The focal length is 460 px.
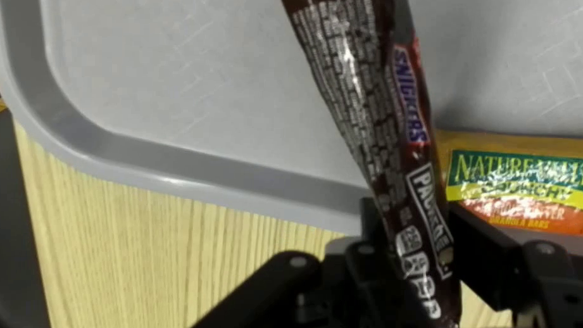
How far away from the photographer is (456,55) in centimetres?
19.6

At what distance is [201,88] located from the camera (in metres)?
0.229

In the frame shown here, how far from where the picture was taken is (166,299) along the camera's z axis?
298 millimetres

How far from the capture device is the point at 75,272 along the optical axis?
0.995 feet

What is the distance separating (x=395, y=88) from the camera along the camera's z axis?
126 millimetres

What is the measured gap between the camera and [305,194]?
0.757 feet

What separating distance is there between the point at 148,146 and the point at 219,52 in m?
0.064

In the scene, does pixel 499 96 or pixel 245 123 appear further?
pixel 245 123

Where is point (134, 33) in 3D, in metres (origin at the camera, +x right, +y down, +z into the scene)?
(-0.073, -0.061, 0.224)

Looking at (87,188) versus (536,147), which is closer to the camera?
(536,147)

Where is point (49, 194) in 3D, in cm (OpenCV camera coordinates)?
(-13.9, 1.8, 28.0)

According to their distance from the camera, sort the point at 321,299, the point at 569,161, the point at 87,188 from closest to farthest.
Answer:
the point at 321,299
the point at 569,161
the point at 87,188

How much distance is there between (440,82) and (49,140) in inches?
7.55

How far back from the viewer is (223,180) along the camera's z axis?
235 mm

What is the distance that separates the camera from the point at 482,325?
0.844 ft

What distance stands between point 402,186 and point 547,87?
108mm

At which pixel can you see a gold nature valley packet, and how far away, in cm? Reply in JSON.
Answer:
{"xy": [544, 189], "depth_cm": 18.6}
